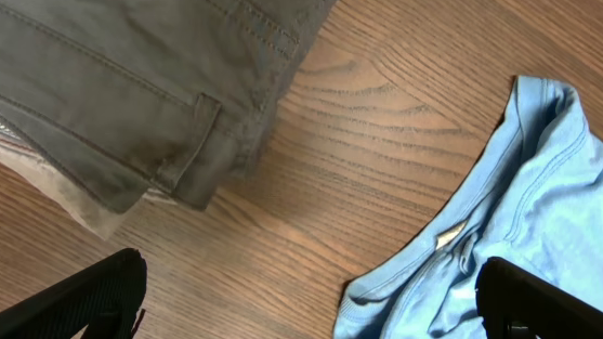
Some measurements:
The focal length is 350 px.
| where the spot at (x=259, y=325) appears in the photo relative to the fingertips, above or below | below |
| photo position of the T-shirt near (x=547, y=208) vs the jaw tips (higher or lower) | higher |
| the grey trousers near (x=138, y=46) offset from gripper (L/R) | 77mm to the left |
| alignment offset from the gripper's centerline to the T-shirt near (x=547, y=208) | 171mm to the right and 82mm down |
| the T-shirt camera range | 255mm |
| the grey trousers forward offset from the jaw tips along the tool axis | 87mm |
